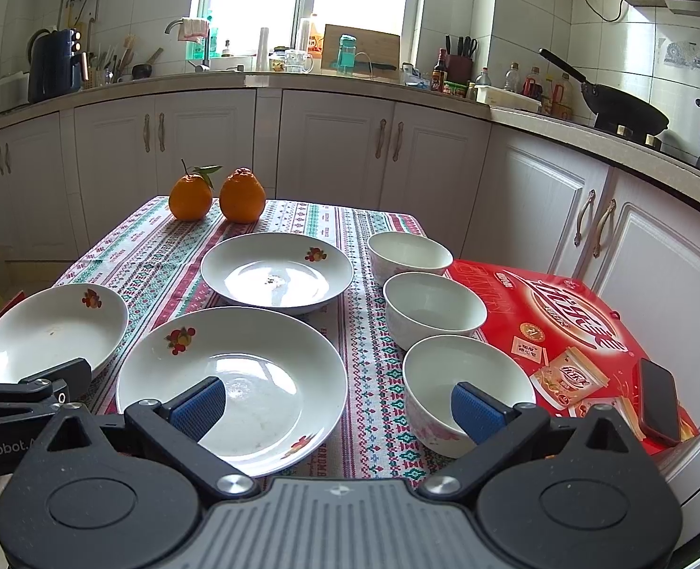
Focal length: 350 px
Of the point at x=551, y=395 and the point at x=342, y=27, the shallower in depth is the point at x=551, y=395.
A straight line from the point at x=490, y=223 to the point at x=402, y=149 would be 40.8 centimetres long.
In camera coordinates, the point at x=490, y=223 has a depth of 118.0 centimetres.
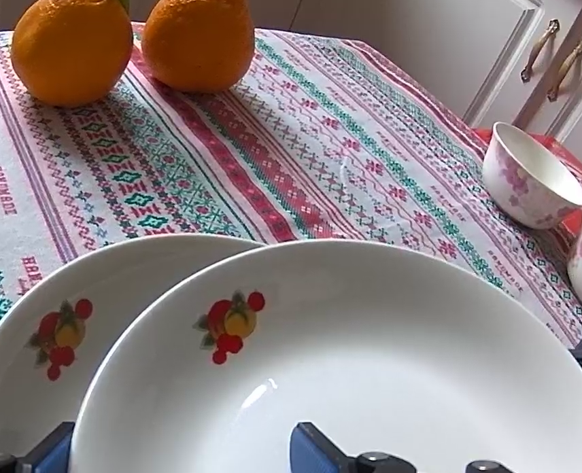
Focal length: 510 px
Of the point at x=349, y=153 and the point at x=87, y=121, the shallower in depth is the point at x=87, y=121.
A straight line from the point at x=576, y=109 to the point at x=561, y=217 would be 56.7 centimetres long.
In camera coordinates, the point at x=58, y=219 has a depth of 22.9 centimetres.
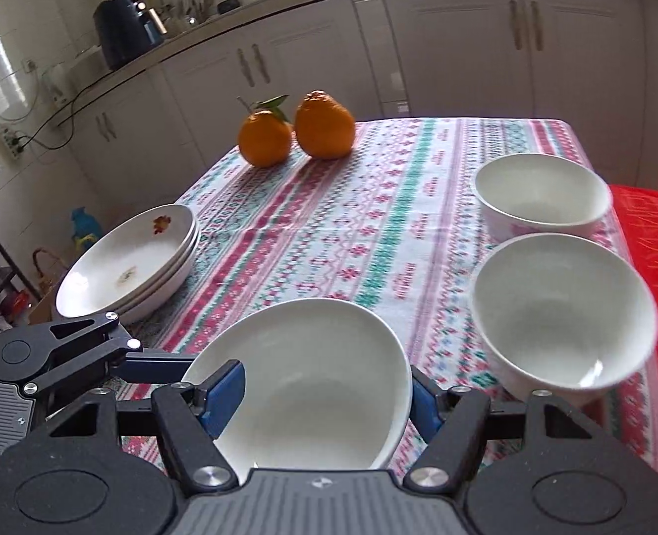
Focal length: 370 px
Of the point at x=392, y=298 and the point at x=446, y=185, the shallower in depth is the point at x=392, y=298.
A straight line from the point at x=357, y=239 to the point at x=59, y=382 would be 26.3 centimetres long.
In camera coordinates, the point at x=433, y=24 has a depth of 82.1 centimetres.
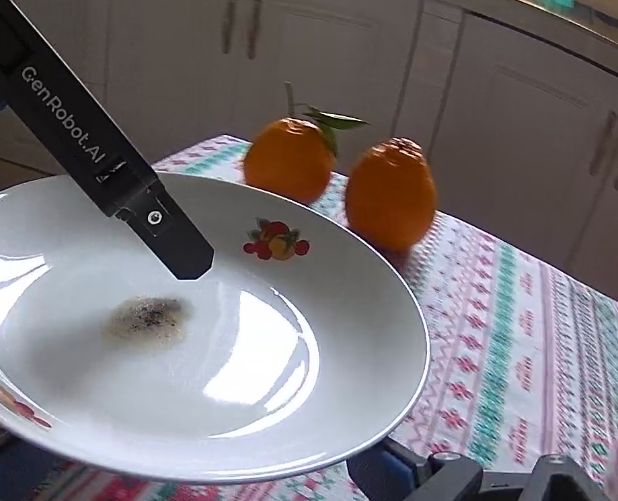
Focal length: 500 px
Of the point at x=97, y=169 and the point at x=487, y=410, the shallower in depth is the point at x=97, y=169.
A straight line from the point at x=415, y=36 to the point at x=97, y=169 would be 94.7 centimetres long.
In camera coordinates, the point at x=612, y=448 has a depth of 28.7 centimetres.
